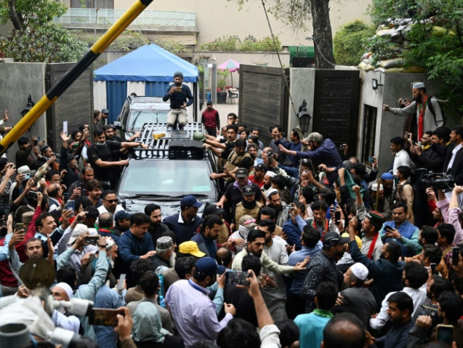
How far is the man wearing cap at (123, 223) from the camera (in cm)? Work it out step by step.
Edges: (121, 210), (119, 236)
Actual size ≈ 32.3 cm
Size in pixels = √((121 - 119)² + (236 - 210)²) = 26 px
Focal length ≈ 640 px
Depth = focal length × actual size / size in pixels = 640 × 32.3 / 26 = 795.1 cm
